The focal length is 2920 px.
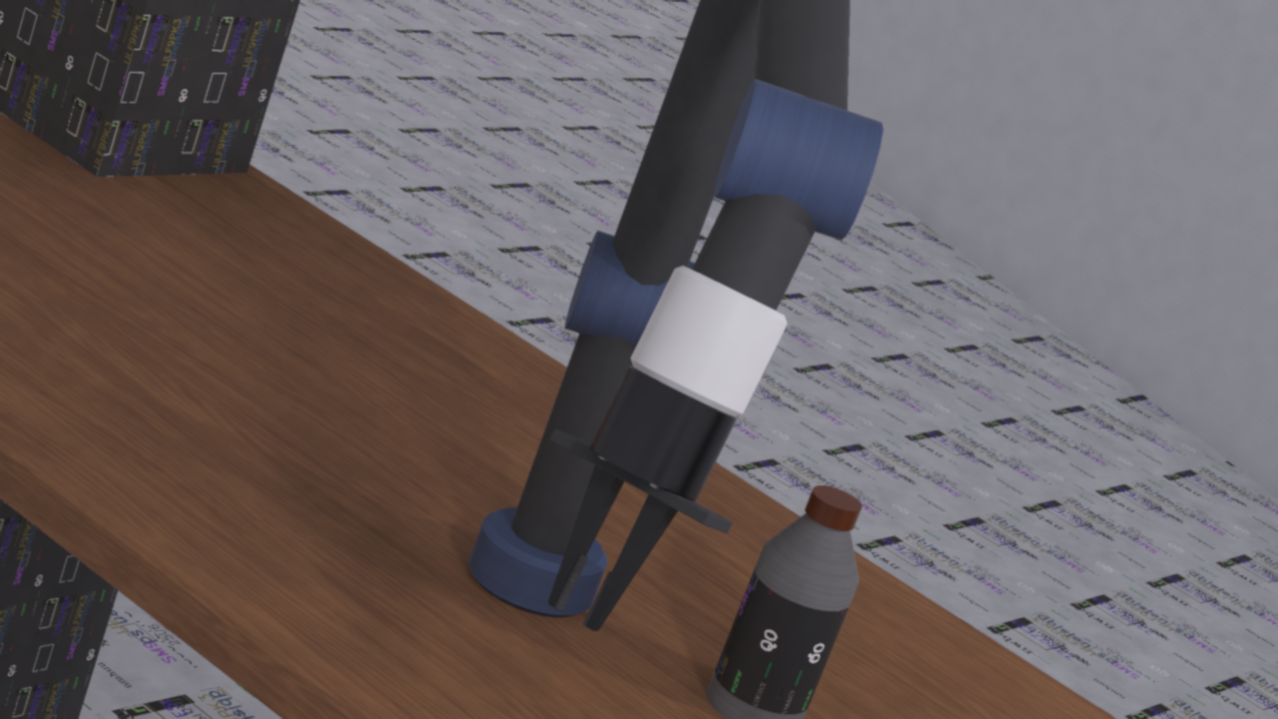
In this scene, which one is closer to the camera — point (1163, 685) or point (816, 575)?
point (816, 575)

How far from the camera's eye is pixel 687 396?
137.8cm

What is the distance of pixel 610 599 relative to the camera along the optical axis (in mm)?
1397

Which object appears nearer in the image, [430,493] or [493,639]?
[493,639]

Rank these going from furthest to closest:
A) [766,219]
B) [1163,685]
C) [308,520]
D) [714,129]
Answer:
[1163,685]
[308,520]
[714,129]
[766,219]

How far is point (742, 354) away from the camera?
1381 mm

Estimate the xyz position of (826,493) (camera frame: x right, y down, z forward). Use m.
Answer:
(0.106, 0.076, 1.655)

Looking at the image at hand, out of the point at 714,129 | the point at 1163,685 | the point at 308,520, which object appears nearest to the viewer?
the point at 714,129

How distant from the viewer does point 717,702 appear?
168.2 centimetres

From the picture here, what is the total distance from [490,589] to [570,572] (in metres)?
0.311

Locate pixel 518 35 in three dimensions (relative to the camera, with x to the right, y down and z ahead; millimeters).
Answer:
(-252, -679, 6121)

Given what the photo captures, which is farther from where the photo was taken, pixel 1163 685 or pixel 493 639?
pixel 1163 685

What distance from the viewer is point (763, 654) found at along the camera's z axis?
1.659 meters

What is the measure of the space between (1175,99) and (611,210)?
3.409ft

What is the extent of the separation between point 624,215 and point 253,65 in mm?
649

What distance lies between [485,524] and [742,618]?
170mm

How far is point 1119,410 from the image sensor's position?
5123 mm

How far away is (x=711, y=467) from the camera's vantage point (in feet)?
4.592

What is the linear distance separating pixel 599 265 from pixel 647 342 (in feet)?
0.891

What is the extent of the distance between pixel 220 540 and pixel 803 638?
1.106 feet

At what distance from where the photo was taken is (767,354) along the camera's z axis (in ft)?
4.572

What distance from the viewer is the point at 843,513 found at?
1642 mm

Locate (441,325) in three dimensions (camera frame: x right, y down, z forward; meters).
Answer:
(-0.143, -0.025, 2.112)
